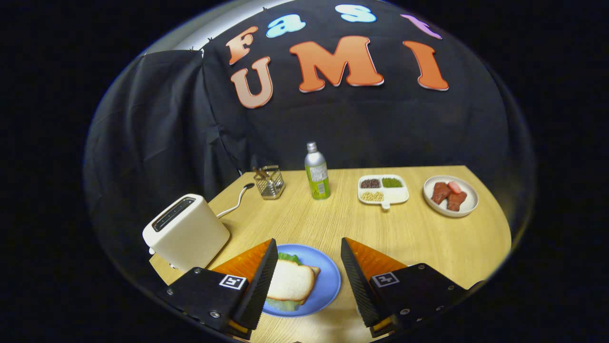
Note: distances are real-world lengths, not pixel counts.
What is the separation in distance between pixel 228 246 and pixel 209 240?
0.246ft

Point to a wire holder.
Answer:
[270,181]

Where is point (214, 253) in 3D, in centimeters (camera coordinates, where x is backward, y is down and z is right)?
(-31.5, 23.2, -25.3)

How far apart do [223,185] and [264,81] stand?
86.1 centimetres

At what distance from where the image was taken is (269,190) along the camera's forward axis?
0.549 m

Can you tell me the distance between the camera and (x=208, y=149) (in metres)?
0.926

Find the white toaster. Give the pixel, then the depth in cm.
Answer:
(186,232), 25.1 cm

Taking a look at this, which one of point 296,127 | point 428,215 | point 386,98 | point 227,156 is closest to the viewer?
point 428,215

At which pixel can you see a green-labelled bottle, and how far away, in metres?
[317, 172], 0.451 metres

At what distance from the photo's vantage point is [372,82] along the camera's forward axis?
1.548ft

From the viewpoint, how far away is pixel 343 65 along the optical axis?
0.469m

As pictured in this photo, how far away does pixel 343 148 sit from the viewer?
0.701 meters

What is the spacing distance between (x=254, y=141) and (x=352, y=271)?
1.010 meters

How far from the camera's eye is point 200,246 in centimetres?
27.7

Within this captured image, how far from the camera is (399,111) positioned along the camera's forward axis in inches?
19.65

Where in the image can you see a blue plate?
(328, 280)

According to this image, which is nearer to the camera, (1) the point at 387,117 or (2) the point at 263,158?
(1) the point at 387,117

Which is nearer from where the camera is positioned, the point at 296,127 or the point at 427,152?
the point at 427,152

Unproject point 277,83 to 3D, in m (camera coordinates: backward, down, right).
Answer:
(-0.639, -0.540, -0.161)

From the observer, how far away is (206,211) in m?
0.321

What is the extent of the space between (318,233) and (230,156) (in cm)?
96.6
